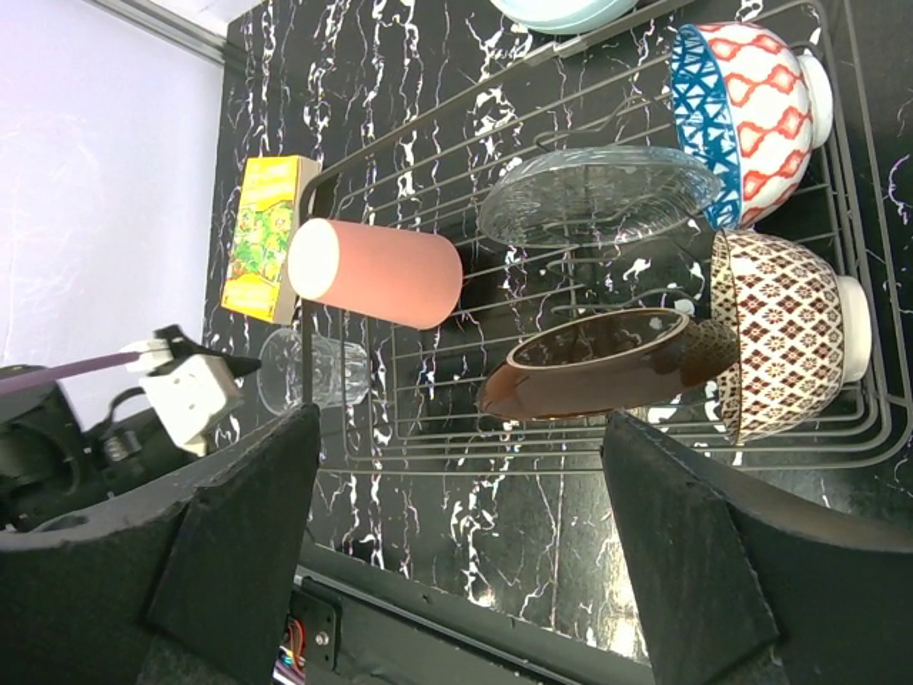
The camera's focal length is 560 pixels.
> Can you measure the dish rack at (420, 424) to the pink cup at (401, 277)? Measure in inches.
6.5 inches
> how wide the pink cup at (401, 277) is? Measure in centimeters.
roughly 7.0 centimeters
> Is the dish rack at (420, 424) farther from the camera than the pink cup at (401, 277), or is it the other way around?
It's the dish rack.
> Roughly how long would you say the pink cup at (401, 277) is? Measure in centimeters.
About 14.4 centimeters.
